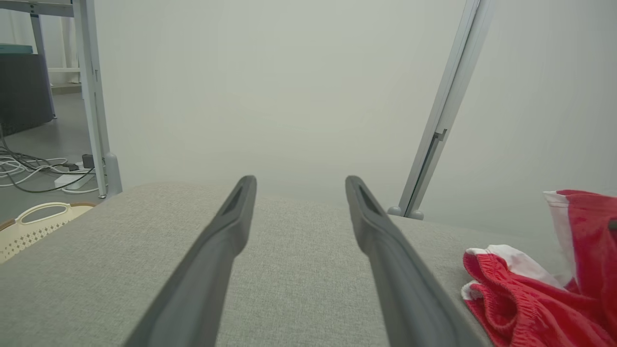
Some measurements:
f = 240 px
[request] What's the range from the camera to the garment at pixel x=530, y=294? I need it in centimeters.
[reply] about 22.5 cm
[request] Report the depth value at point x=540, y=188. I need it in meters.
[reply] about 0.683 m
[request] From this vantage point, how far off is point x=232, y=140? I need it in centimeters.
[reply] about 73.7 cm
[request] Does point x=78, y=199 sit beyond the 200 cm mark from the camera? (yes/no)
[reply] no
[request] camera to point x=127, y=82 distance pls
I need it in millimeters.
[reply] about 708 mm
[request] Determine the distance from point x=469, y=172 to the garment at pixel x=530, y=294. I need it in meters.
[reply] about 0.546 m
